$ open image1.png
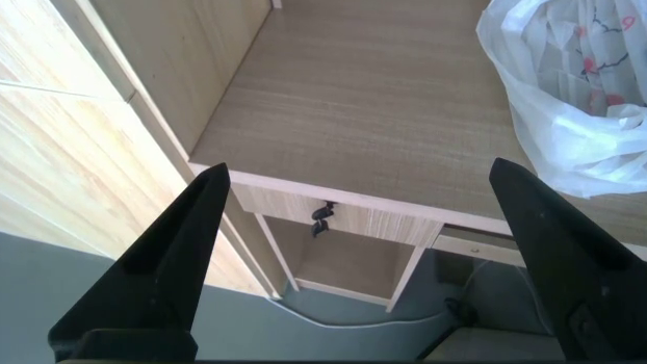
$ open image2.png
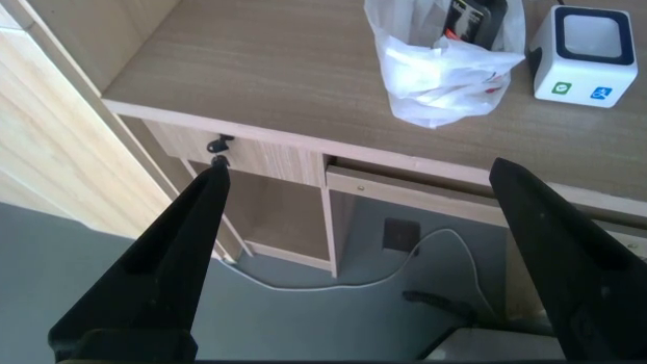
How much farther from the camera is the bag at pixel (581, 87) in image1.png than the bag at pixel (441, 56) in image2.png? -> 89 millimetres
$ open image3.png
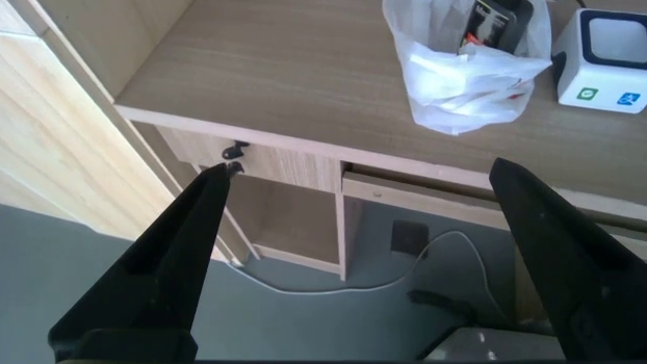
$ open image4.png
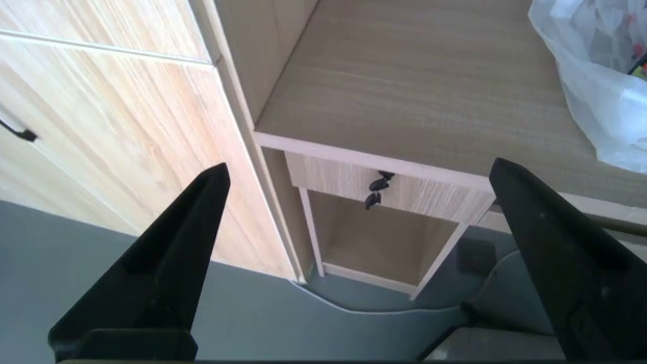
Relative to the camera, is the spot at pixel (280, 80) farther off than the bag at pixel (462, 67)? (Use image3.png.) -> Yes
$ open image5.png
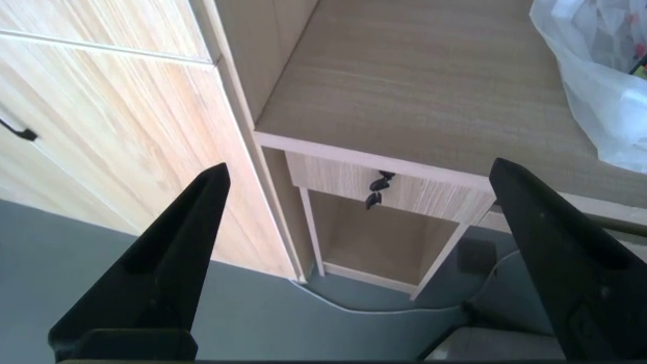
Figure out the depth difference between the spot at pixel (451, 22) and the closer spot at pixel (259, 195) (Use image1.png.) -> 75 millimetres
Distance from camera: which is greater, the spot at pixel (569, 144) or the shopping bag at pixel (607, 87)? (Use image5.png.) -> The spot at pixel (569, 144)
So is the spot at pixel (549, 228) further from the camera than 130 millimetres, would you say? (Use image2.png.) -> No
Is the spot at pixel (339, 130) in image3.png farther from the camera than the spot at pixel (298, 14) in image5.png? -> No
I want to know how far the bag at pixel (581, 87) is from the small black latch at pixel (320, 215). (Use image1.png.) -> 396 millimetres
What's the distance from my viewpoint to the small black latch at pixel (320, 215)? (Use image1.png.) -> 445 millimetres
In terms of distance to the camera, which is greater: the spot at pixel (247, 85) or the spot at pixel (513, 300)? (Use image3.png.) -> The spot at pixel (513, 300)
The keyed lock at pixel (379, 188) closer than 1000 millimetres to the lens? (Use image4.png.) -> Yes
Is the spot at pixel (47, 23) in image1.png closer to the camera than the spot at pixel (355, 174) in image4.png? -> Yes
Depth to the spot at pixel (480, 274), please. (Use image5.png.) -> 1042 millimetres
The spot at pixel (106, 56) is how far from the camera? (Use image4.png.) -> 372 millimetres
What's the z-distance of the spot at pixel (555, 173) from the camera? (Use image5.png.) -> 394 millimetres
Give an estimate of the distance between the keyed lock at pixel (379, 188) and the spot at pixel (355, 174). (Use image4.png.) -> 42 millimetres
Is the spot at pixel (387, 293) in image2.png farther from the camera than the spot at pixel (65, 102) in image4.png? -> Yes
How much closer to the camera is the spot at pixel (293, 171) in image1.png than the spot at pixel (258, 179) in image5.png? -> 114 millimetres
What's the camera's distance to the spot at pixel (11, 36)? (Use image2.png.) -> 403 millimetres
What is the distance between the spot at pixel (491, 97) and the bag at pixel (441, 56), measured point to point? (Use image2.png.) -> 85 millimetres
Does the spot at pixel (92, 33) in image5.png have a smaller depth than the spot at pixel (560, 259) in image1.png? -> No
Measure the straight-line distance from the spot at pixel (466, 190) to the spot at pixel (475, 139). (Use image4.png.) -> 71 millimetres
